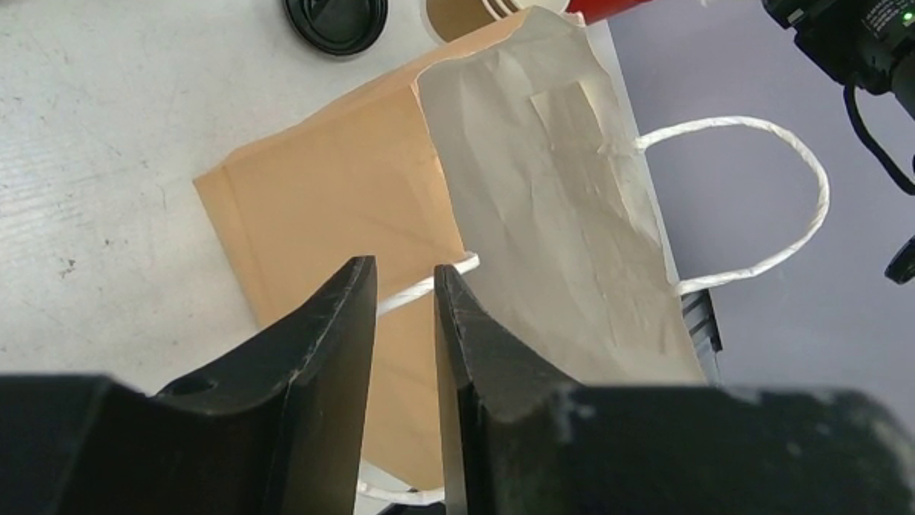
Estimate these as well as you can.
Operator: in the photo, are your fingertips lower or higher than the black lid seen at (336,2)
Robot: The fingertips are lower in the photo.
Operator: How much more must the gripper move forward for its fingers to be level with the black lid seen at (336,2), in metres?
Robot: Looks like 0.355m.
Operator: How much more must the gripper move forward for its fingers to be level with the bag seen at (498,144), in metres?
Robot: Looks like 0.167m.
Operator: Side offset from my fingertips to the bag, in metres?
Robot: 0.046m right or so.
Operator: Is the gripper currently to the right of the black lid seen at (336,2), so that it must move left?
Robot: yes
